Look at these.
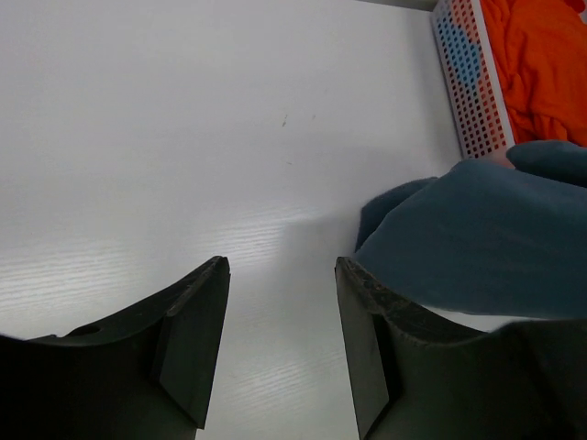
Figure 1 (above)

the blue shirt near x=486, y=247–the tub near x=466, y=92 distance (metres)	0.330
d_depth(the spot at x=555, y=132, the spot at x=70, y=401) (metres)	0.400
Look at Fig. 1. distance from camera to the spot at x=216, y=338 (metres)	0.123
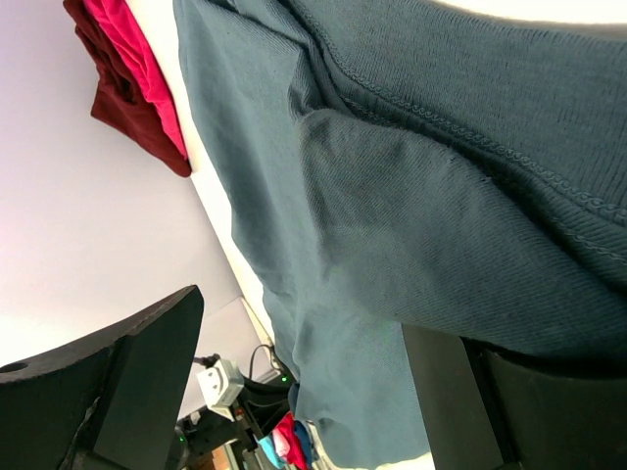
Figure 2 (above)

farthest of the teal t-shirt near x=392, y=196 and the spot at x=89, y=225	spot at x=89, y=225
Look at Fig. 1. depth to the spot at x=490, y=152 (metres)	0.493
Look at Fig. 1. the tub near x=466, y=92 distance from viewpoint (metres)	0.520
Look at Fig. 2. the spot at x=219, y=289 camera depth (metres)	0.960
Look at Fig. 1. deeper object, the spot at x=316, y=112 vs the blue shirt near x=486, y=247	spot at x=316, y=112
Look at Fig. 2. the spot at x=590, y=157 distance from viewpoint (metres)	0.065
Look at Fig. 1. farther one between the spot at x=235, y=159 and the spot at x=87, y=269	spot at x=235, y=159
